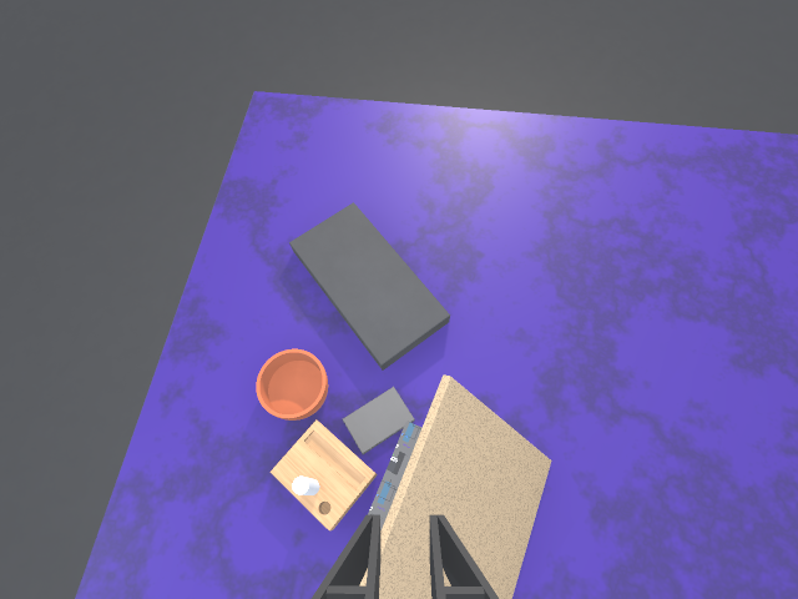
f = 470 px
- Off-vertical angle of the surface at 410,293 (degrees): 90
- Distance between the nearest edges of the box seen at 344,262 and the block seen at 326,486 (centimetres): 9
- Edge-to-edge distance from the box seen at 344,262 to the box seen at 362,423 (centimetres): 2
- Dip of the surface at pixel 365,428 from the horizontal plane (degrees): 0
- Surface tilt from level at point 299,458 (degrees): 0
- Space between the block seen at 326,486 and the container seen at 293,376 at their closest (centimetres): 1
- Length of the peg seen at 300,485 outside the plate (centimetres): 5
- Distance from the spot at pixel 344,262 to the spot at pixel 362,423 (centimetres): 19
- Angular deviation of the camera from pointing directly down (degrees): 24
